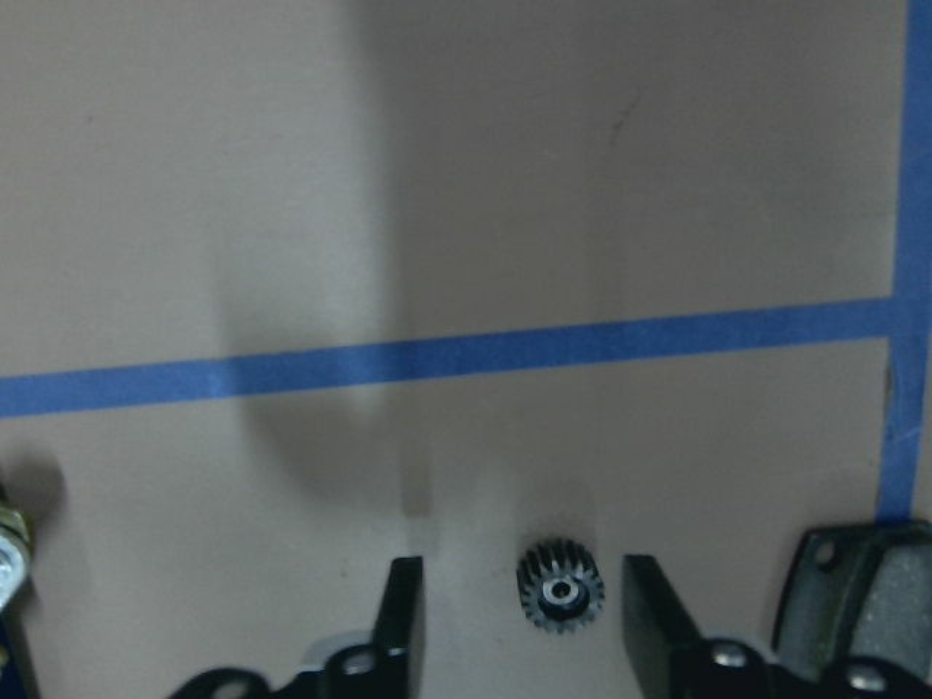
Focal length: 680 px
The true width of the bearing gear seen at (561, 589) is two centimetres.
